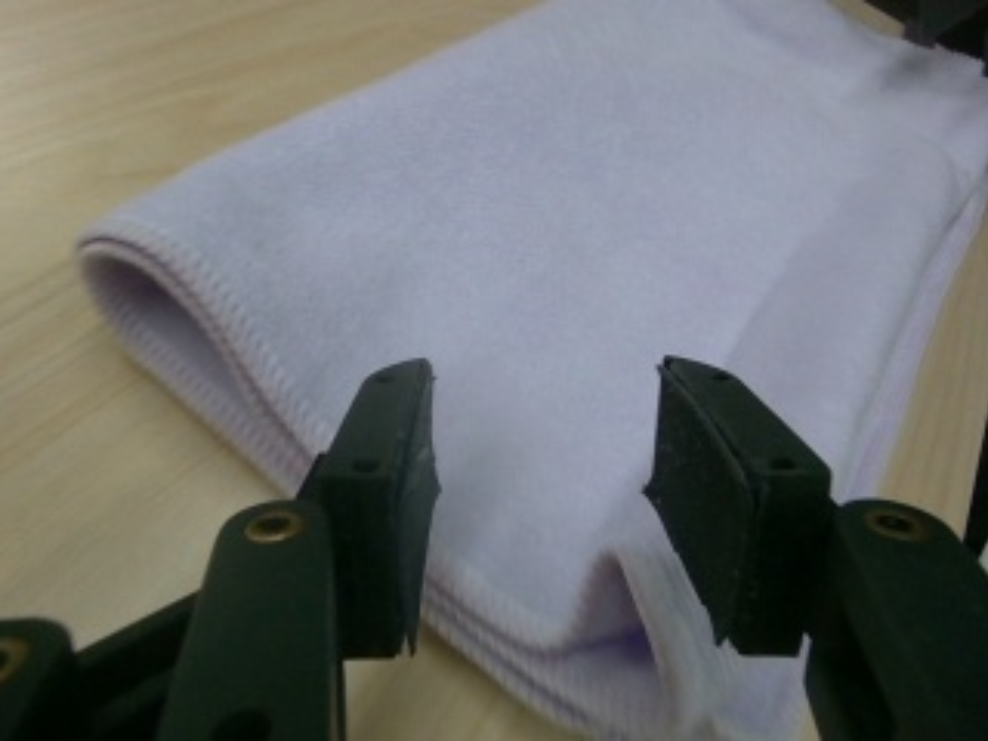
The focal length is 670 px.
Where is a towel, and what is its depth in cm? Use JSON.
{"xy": [554, 310], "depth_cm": 18.2}
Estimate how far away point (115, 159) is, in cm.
19.0
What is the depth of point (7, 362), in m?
0.149
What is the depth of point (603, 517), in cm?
14.1
